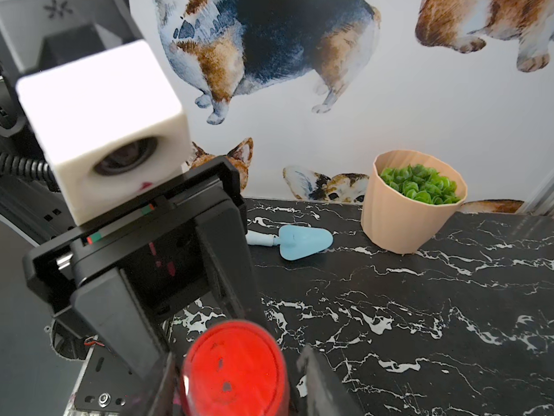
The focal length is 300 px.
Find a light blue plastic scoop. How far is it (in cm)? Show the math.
Position in the image: (302, 241)
Endpoints: (289, 225), (289, 260)
Apparent span = 260 - 225 = 35 px
Physical span ≈ 6.0 cm
Distance = focal length · physical span / apparent span = 300 · 6.0 / 35 = 51.4 cm
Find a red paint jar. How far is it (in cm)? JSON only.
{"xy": [233, 388], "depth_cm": 8.4}
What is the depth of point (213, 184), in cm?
14.7
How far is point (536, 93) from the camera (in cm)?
48.8
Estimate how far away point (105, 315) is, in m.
0.11
